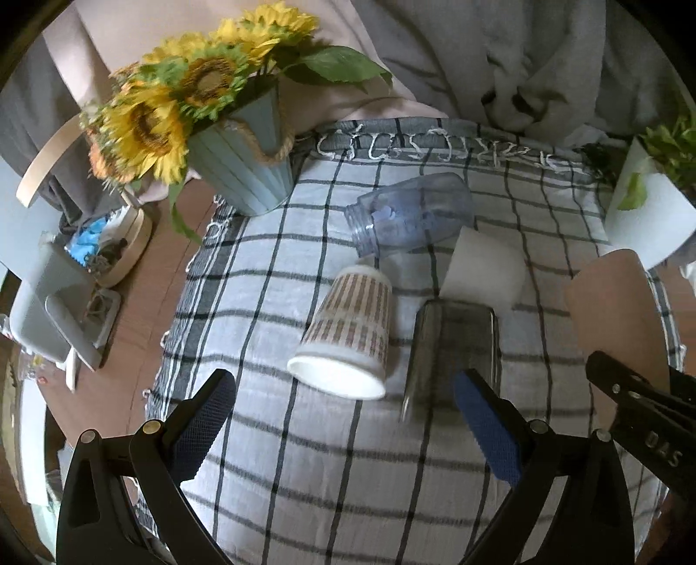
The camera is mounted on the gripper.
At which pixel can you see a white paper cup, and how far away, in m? (483, 270), 0.191 m
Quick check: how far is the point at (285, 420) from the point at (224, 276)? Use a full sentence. Measured point to point, the point at (285, 420) and the point at (224, 276) are 0.193 m apart.
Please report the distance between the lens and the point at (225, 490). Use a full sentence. From the viewpoint of this photo, the point at (225, 490) is 0.193 m away.
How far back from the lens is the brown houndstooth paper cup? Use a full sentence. The distance between the lens and the brown houndstooth paper cup is 0.179 m.
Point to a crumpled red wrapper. I can't find the crumpled red wrapper in this picture.
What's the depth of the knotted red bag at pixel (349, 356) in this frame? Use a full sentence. I can't see the knotted red bag here.
